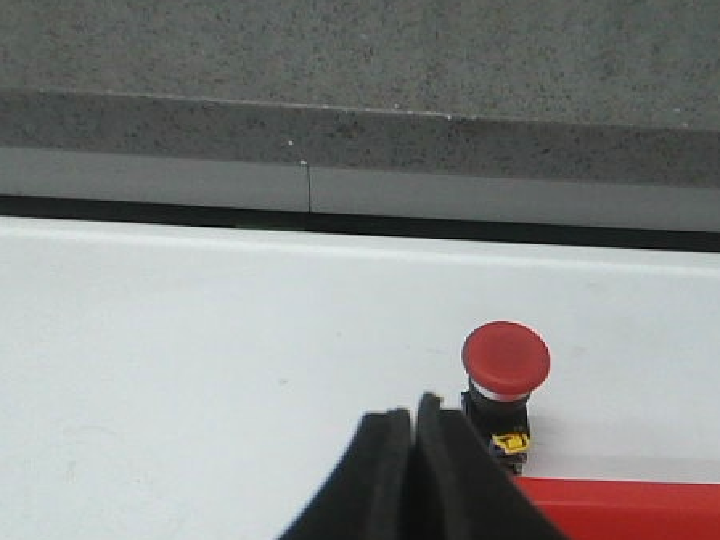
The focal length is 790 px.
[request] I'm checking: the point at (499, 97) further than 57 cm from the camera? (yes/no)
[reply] no
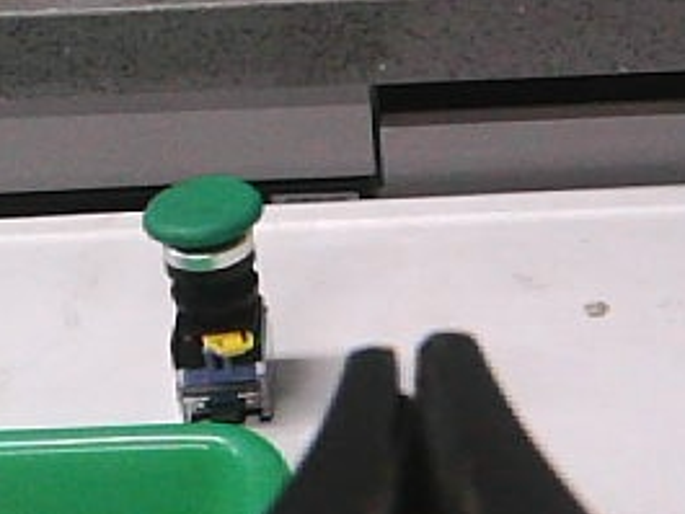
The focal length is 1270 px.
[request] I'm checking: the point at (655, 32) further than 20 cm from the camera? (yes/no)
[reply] yes
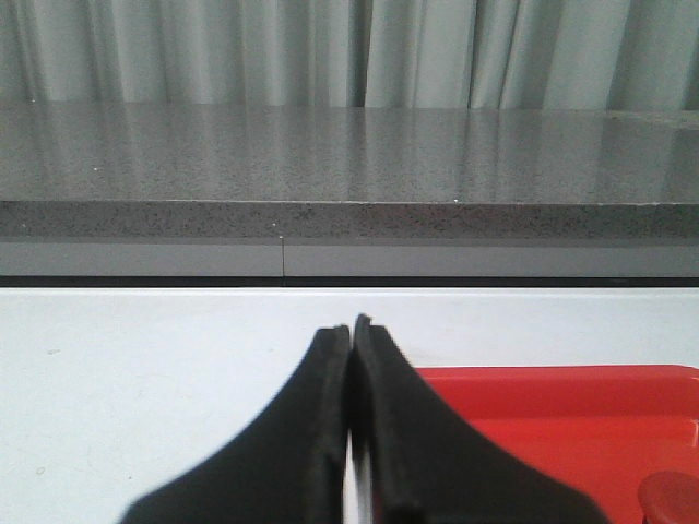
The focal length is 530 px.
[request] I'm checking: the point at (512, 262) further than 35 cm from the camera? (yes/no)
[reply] yes
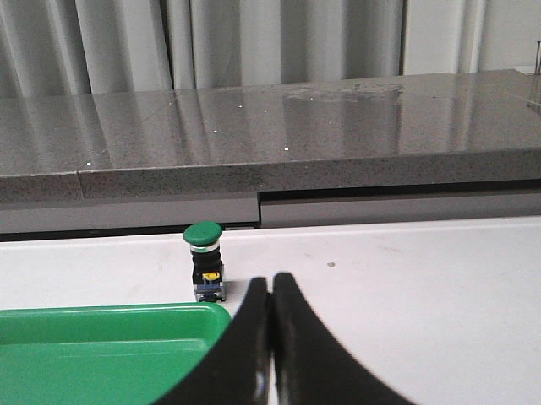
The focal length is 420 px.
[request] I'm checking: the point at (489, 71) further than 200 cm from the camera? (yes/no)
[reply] no
